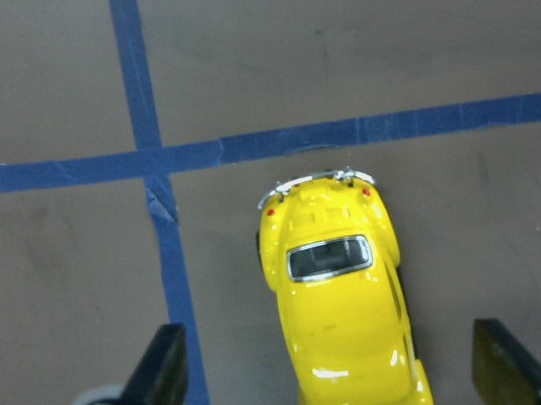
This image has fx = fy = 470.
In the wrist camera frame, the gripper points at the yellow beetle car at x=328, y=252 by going up.
